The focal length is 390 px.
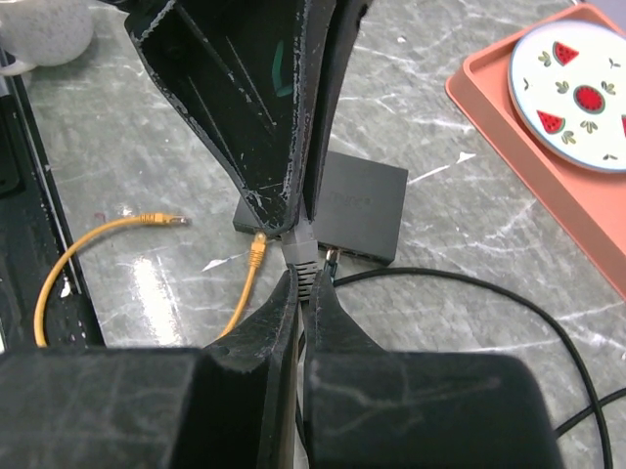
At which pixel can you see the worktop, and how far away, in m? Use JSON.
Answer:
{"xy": [469, 225], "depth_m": 0.414}

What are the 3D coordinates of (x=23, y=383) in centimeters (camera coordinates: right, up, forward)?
(-2.5, -1.3, 3.2)

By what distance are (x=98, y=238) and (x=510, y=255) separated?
1.377 ft

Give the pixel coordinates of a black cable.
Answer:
(469,280)

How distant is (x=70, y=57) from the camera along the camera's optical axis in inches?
16.21

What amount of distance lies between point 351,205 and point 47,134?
1.077 feet

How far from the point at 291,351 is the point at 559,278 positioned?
16.41 inches

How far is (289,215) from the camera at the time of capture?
139mm

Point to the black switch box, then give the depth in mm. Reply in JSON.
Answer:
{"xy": [357, 200], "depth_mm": 383}

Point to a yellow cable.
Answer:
(82, 240)

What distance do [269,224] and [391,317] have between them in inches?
10.33

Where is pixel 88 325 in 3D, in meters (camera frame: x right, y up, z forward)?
(-0.210, -0.085, 0.346)

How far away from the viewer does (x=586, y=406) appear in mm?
365

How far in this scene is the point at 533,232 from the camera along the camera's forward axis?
1.376ft

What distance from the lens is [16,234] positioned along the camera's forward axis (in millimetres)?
363

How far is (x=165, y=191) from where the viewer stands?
0.393 m

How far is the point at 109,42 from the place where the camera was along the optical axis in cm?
44.5

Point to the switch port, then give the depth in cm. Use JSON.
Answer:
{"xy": [364, 254], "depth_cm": 36.9}

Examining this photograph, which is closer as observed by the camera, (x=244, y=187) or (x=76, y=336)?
(x=244, y=187)

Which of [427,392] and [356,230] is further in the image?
[356,230]

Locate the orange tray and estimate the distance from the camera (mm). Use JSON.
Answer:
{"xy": [509, 147], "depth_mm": 432}

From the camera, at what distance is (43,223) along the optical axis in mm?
370

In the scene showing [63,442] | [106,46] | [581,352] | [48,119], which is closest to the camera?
[63,442]
